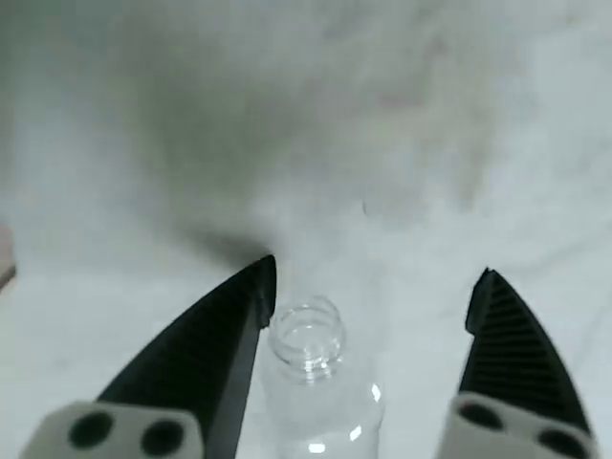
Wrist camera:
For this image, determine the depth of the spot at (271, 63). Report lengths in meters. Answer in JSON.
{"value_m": 0.128}
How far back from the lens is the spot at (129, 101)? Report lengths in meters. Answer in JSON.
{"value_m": 0.125}
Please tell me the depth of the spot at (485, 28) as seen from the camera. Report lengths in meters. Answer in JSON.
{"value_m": 0.136}
